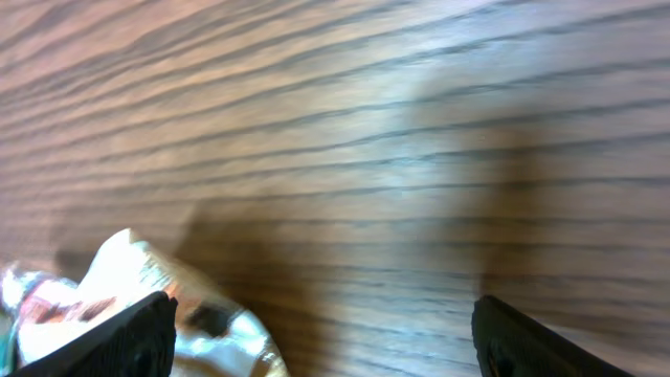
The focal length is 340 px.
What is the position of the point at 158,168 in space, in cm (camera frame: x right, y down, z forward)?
(-7.1, -0.8, 13.7)

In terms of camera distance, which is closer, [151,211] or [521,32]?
[521,32]

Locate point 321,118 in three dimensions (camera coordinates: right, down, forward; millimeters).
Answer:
(-3, -22, 110)

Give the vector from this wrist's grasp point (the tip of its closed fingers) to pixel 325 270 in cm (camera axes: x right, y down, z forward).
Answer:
(-0.2, -0.6, 2.4)

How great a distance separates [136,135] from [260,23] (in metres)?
0.071

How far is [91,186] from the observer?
15.3cm

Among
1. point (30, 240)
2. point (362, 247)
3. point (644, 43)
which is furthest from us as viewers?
point (30, 240)

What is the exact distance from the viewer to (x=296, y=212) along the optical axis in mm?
119

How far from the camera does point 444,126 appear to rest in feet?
0.321

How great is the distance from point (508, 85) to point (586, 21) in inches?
0.86

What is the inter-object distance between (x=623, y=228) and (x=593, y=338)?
32mm

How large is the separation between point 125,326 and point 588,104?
0.122 metres

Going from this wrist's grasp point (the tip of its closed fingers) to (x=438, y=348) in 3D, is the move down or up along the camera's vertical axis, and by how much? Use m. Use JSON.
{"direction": "down", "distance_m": 0.018}

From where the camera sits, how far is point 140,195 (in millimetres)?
143

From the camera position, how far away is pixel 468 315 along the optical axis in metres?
0.105

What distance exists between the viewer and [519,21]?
0.087 meters

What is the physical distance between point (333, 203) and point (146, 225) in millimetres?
87

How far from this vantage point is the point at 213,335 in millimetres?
120

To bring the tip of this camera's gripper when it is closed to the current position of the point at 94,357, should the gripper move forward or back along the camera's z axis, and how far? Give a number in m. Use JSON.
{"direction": "back", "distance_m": 0.031}

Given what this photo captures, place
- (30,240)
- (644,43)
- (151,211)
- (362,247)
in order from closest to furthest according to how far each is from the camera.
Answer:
(644,43) → (362,247) → (151,211) → (30,240)

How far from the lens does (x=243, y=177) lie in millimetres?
124

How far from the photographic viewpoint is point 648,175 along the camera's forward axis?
84 mm

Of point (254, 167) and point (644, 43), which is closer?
point (644, 43)

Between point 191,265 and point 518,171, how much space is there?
0.125m

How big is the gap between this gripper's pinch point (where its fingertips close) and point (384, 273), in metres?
0.025

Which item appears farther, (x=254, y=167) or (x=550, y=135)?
(x=254, y=167)

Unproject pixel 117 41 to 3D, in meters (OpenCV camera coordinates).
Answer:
(-0.085, -0.058, 0.134)
